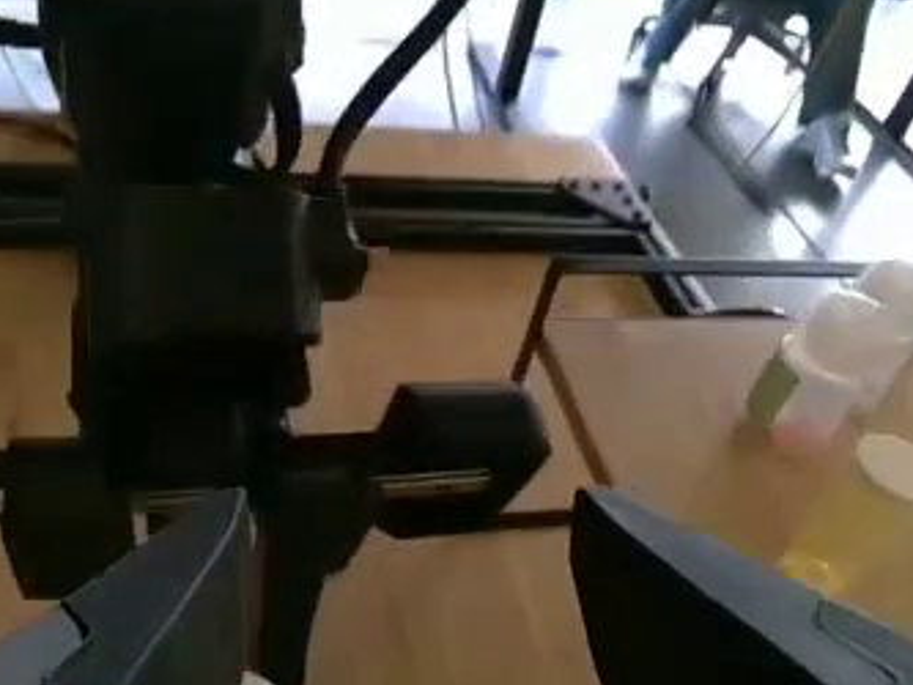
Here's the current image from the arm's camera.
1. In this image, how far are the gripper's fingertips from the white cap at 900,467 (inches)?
The fingertips are 9.0 inches from the white cap at 900,467.
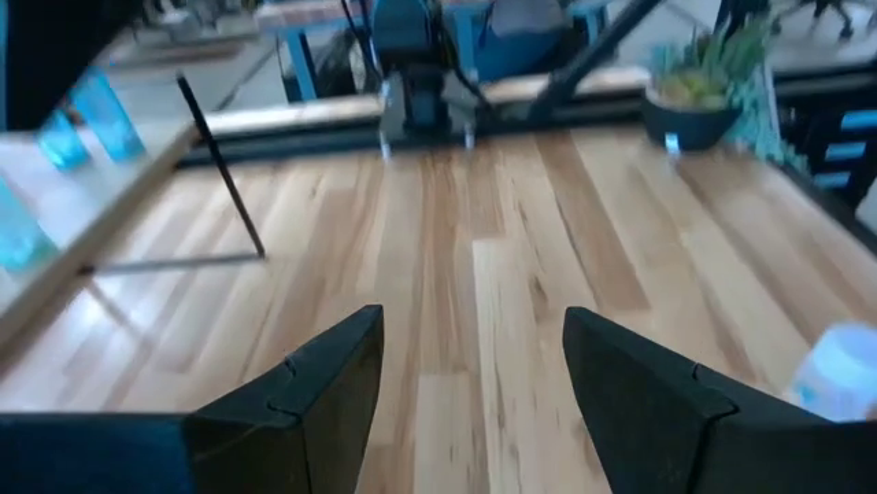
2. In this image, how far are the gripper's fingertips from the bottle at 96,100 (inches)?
The fingertips are 12.3 inches from the bottle at 96,100.
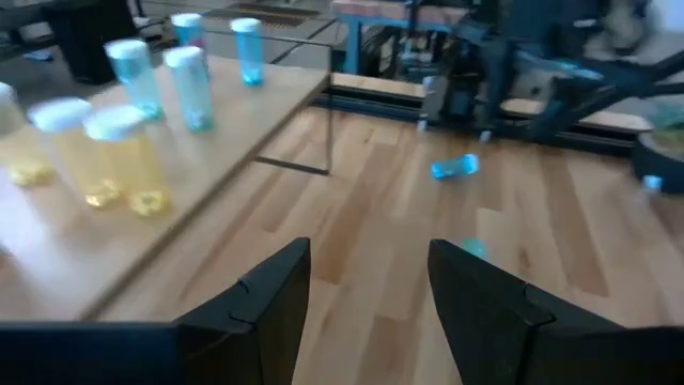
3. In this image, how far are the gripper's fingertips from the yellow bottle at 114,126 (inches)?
The fingertips are 5.9 inches from the yellow bottle at 114,126.
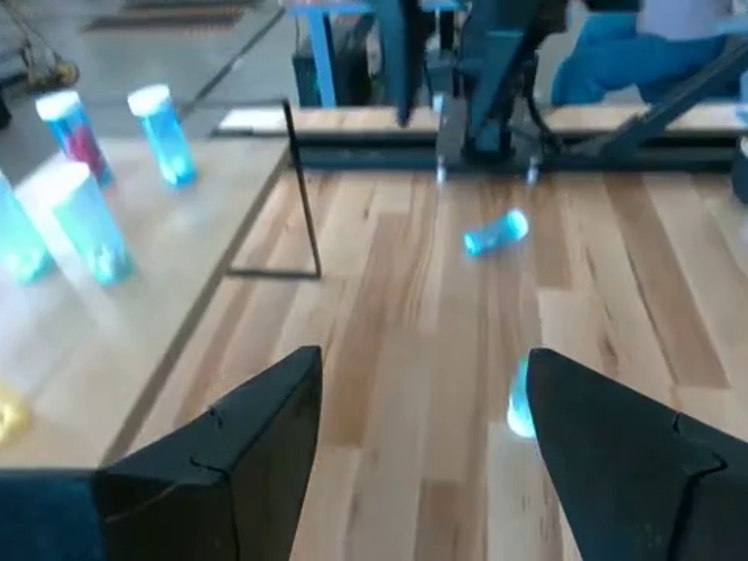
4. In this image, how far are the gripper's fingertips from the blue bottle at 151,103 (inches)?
The fingertips are 11.8 inches from the blue bottle at 151,103.
